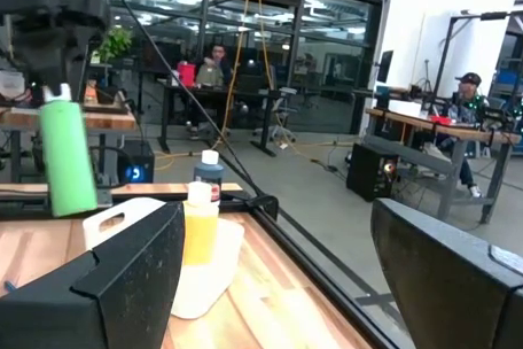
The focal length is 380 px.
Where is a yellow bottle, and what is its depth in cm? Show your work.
Location: (201, 209)
Opposite edges: (200, 264), (201, 182)
Size in pixels = √((201 - 200)² + (264 - 182)²) = 82 px
Real size ≈ 9.8 cm
Distance = focal length × real size / size in pixels = 380 × 9.8 / 82 = 45.4 cm
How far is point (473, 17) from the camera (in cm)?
447.2
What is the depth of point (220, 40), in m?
5.008
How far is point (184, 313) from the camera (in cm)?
45.9
